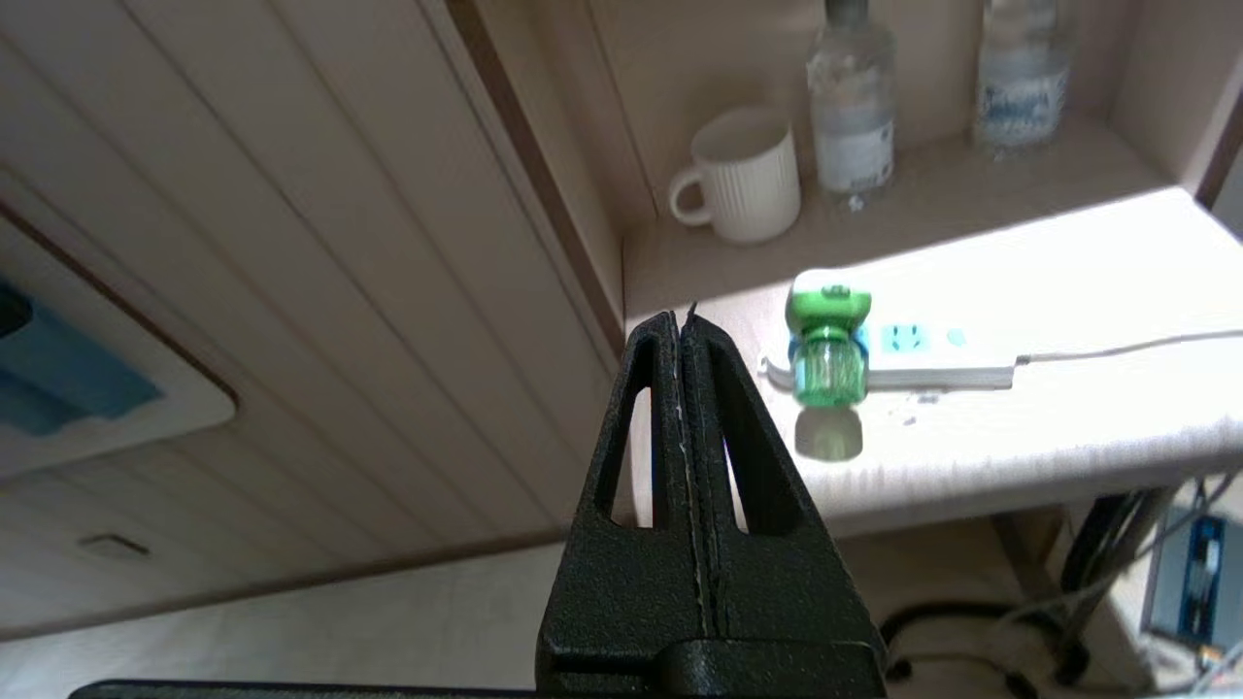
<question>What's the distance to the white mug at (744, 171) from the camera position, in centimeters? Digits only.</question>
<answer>55.8</answer>
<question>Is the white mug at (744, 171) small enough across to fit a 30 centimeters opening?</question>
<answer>yes</answer>
